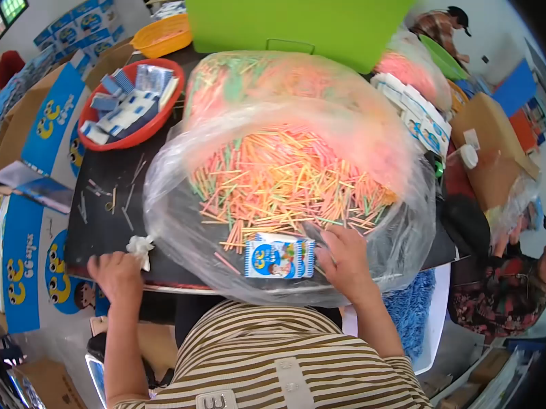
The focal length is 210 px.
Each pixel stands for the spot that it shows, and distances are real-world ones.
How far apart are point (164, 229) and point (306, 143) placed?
319mm

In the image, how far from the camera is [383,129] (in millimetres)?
401

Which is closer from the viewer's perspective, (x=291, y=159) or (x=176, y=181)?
(x=176, y=181)

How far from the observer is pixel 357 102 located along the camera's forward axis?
0.425 meters

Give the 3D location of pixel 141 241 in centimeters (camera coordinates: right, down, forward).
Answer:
(-25.1, 7.2, 34.5)

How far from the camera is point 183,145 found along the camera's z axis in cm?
28.9

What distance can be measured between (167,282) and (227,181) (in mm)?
234

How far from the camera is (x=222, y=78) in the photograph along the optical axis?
0.377 metres

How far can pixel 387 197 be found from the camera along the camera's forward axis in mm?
455

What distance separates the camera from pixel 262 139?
41.1 centimetres

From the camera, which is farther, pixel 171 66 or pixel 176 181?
pixel 171 66

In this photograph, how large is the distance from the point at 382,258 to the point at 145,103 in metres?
0.650

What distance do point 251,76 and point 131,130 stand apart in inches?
10.97

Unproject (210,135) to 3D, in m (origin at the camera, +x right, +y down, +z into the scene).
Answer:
(-0.091, -0.103, 0.292)

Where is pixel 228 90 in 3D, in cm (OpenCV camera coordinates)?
(-8.7, -23.2, 37.8)

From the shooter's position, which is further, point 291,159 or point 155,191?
point 291,159

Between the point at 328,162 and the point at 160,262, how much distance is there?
40.6cm

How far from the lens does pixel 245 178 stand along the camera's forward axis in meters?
0.412

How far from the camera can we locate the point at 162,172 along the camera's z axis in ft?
0.955

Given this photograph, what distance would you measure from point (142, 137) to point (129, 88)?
0.163m

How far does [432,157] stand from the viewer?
45.7cm
